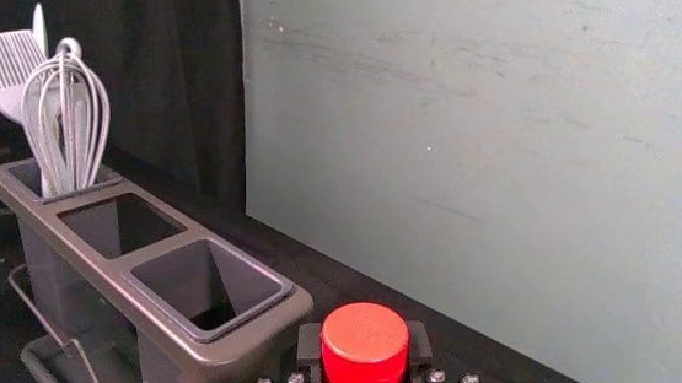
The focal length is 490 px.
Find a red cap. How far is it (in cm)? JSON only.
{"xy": [363, 334], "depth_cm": 14.1}
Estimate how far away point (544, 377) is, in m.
0.392
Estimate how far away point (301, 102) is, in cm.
90.2
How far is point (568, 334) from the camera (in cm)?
70.1
